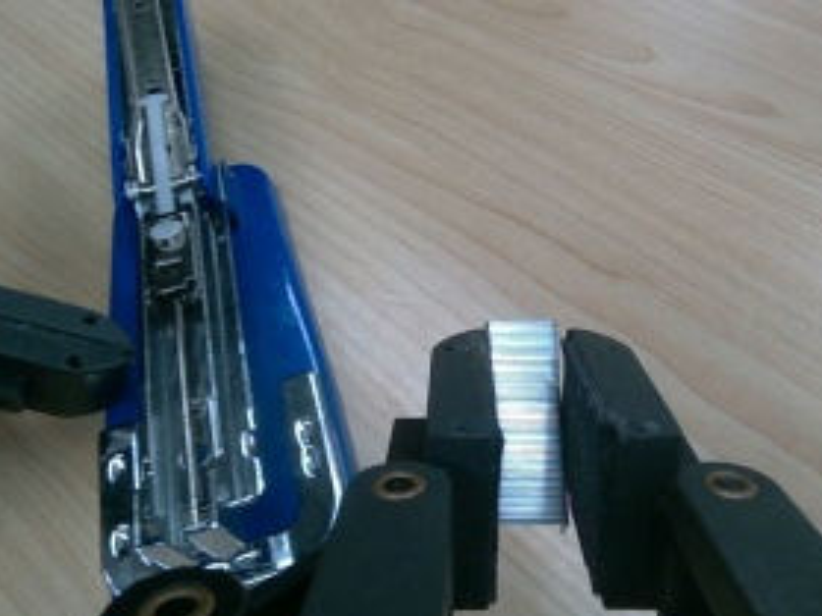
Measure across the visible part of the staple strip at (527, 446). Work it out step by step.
Physical span ≈ 3.0 cm
Opposite edges: (523, 321), (530, 521)
Span in the image = √((530 - 523)² + (521 - 321)²) = 200 px
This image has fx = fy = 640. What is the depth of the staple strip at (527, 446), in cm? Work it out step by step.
Depth = focal length × physical span / span in the image = 640 × 3.0 / 200 = 9.6 cm
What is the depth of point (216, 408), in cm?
14.3
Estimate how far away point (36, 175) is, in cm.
21.7
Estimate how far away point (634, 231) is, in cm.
19.7
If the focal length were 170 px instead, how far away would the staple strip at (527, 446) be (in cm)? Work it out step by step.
Depth = focal length × physical span / span in the image = 170 × 3.0 / 200 = 2.5 cm
